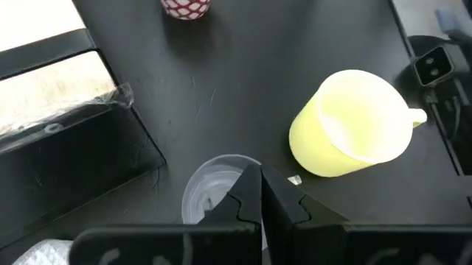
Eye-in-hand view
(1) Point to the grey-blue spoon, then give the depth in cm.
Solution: Not found.
(2) What's the grasp width for the yellow mug? I need it in cm. A rough figure will do. Digits only.
Solution: 8
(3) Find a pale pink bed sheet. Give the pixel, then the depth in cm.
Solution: Not in the image.
